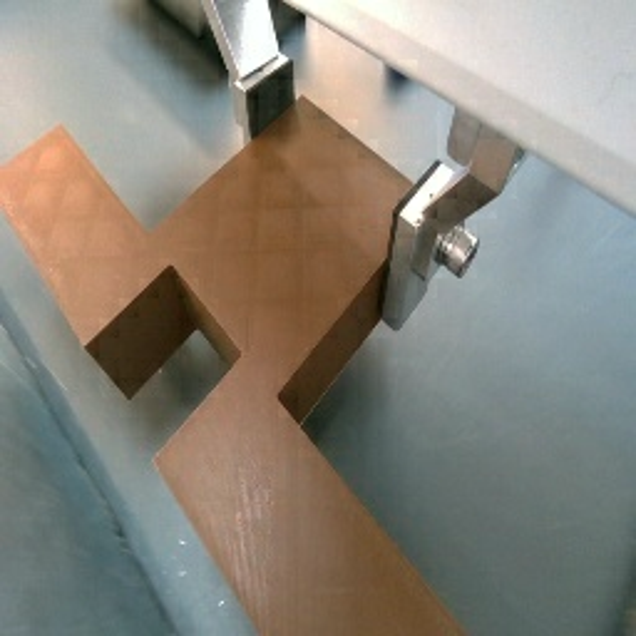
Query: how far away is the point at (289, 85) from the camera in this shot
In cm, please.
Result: 15.1
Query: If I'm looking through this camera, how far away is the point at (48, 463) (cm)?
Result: 14.2
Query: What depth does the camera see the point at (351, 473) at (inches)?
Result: 6.1
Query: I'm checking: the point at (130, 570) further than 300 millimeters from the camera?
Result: no
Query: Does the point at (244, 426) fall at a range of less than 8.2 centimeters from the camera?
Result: no
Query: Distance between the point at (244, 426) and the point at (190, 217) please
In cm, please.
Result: 6.3
